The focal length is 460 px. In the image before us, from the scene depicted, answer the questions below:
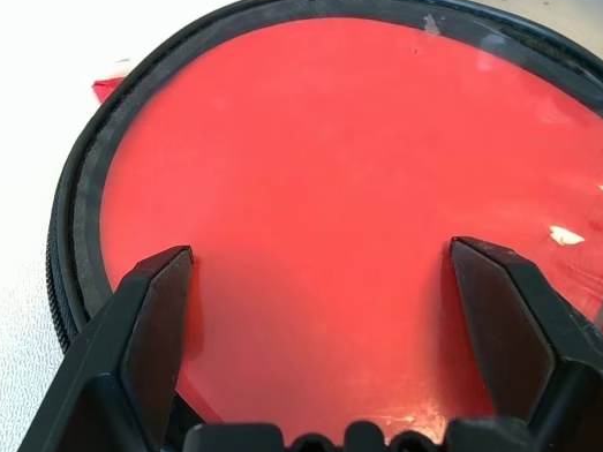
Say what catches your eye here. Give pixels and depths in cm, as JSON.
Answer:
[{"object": "ping-pong paddle", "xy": [359, 206], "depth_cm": 13.2}]

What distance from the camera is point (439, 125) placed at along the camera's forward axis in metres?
0.150

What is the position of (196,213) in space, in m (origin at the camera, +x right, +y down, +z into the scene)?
(-0.030, -0.003, 0.129)

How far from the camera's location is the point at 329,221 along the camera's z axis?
0.129 m

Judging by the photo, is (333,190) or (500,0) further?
(500,0)

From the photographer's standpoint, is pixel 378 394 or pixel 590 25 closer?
pixel 378 394

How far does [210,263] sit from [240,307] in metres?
0.015

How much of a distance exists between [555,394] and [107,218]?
11.2cm

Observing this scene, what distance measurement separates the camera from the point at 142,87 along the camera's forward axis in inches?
5.86

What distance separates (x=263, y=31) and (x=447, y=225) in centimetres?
9.6

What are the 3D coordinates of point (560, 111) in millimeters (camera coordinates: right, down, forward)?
(86, -38, 154)

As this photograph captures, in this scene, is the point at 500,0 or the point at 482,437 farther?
the point at 500,0

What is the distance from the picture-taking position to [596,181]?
0.141m

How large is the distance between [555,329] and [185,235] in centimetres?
9.0

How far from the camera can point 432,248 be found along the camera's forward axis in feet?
0.413

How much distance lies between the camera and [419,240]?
0.417ft

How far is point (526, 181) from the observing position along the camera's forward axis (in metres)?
0.140

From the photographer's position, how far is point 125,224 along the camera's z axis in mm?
125
